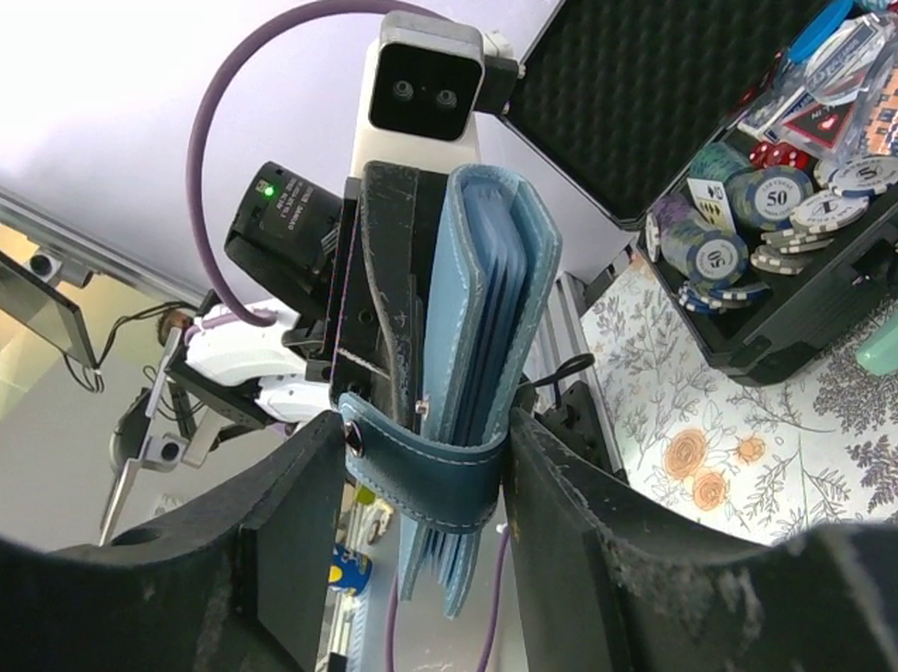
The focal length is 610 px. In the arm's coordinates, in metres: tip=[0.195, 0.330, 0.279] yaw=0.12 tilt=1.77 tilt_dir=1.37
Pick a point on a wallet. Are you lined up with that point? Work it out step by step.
Wallet: pixel (433, 471)
Going straight down, the gripper lands at: (426, 422)
Error right in the image ≈ 0.001 m
Error up in the image ≈ -0.017 m
Image right, in the arm's axes = (cos(yaw), sin(yaw)) = (cos(0.12), sin(0.12)) = (0.993, 0.120)
Image up, in the arm's axes = (-sin(yaw), cos(yaw)) = (-0.120, 0.993)
Move = error right · image right + error up · image up = 0.001 · (0.993, 0.120) + (-0.017) · (-0.120, 0.993) = (0.003, -0.017) m
New position = tip + move = (0.195, 0.330) + (0.003, -0.017) = (0.198, 0.313) m
Length of the move = √(0.003² + (-0.017)²) = 0.017 m
Lined up (within 0.02 m)? 0.017 < 0.02, so yes
